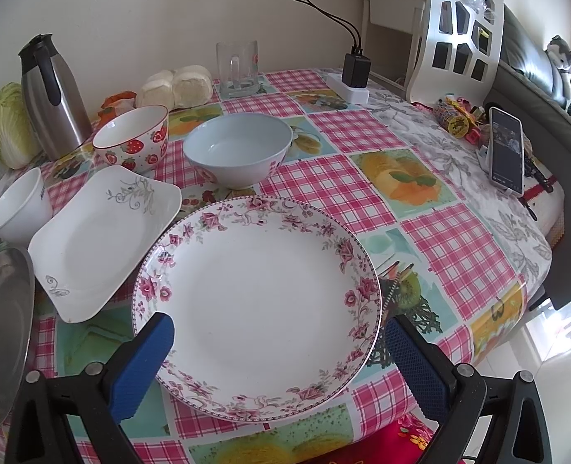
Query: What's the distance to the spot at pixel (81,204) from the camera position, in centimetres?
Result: Maybe 23.2 centimetres.
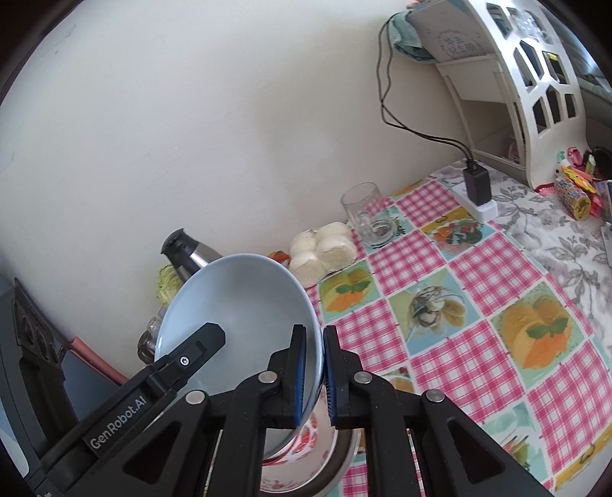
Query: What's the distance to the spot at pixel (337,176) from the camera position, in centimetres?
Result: Maybe 57.6 centimetres.
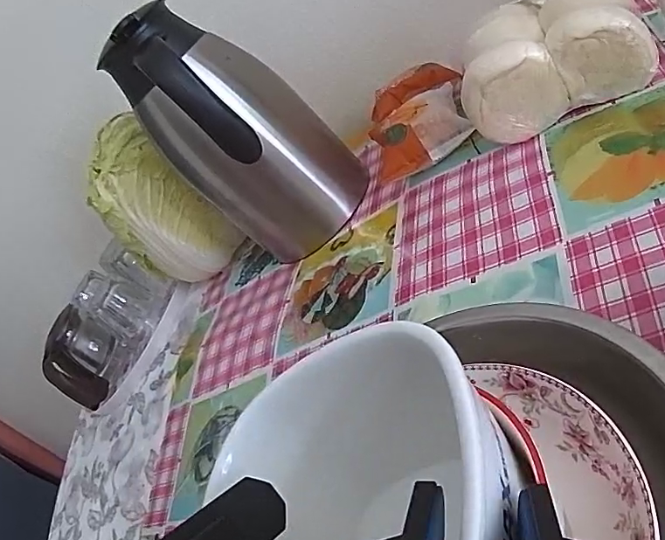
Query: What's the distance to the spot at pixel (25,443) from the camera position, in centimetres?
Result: Maybe 143.4 centimetres.
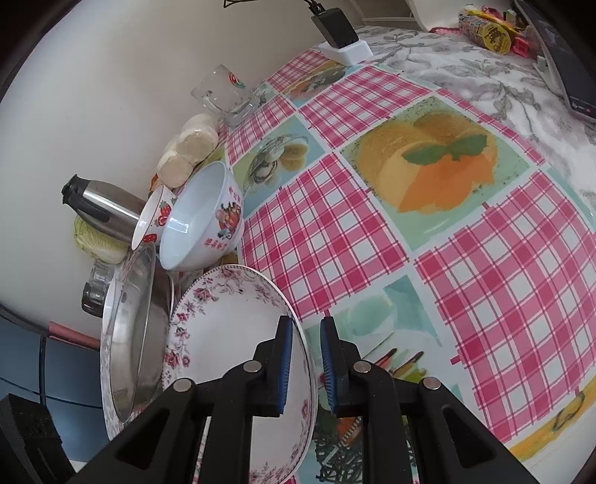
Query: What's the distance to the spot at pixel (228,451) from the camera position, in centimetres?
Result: Maybe 4.0 centimetres.
